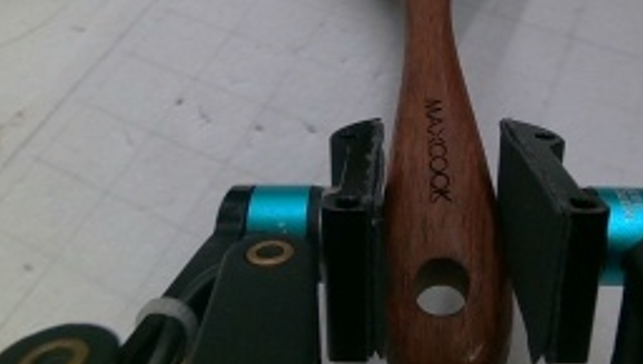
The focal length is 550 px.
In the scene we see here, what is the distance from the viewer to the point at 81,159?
154 millimetres

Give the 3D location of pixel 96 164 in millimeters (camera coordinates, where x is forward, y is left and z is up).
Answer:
(153, 59, 5)

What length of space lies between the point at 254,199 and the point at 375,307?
0.024 meters

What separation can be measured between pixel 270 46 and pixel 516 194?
0.332ft

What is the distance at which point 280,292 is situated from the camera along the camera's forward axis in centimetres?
6.6

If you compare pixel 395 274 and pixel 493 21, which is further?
pixel 493 21

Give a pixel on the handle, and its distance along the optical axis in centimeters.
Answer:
(443, 204), 9.3 centimeters

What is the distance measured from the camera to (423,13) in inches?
5.11

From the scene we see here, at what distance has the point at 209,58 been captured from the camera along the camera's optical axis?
16.5cm

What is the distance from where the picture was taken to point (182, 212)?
143 mm

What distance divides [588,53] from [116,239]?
138mm

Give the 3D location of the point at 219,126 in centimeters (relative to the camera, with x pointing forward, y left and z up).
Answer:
(15.3, 2.7, 1.5)

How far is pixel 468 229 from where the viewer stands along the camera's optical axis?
9.0 centimetres

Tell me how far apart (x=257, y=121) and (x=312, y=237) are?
7.7 cm

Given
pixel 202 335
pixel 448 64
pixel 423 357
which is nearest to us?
pixel 202 335

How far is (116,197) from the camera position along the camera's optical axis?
147mm

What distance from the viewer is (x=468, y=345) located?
8.1 cm

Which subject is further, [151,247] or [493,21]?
[493,21]
